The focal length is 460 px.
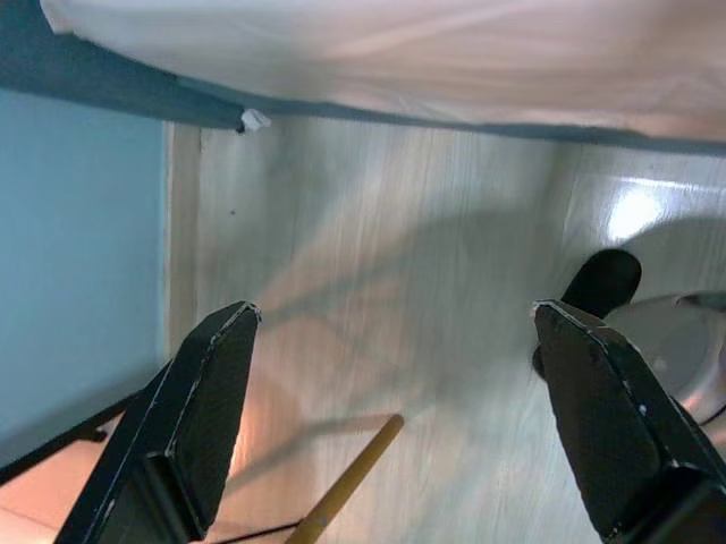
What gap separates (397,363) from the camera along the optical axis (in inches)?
26.26

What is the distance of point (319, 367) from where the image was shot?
700 millimetres

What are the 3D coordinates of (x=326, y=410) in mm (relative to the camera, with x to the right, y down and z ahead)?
(-62, 215, 711)

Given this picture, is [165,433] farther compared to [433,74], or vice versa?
[433,74]

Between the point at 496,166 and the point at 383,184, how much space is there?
0.15 metres

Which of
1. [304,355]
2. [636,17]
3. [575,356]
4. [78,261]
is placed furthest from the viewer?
[304,355]

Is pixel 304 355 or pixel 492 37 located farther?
pixel 304 355

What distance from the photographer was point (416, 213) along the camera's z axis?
62.8cm

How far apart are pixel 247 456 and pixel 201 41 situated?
26.20 inches

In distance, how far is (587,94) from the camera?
26.0cm

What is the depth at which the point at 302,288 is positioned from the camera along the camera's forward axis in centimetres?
68.6

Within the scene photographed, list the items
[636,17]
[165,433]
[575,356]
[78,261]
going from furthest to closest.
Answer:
[78,261] > [636,17] > [575,356] > [165,433]

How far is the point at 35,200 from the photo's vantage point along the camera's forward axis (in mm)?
465

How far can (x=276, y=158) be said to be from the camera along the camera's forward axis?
662 mm

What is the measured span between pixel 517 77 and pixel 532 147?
35.7 cm

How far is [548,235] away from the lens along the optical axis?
0.59 meters

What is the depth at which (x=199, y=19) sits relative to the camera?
24.5 centimetres

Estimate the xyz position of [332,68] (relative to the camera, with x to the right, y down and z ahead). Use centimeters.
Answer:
(-2.0, -12.0, 27.4)

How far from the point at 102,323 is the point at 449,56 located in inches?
21.93

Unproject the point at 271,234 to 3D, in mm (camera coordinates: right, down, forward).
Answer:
(-140, -54, 685)

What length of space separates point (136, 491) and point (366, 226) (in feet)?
1.94

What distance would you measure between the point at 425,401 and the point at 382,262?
0.691ft

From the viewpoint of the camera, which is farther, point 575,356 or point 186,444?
point 575,356
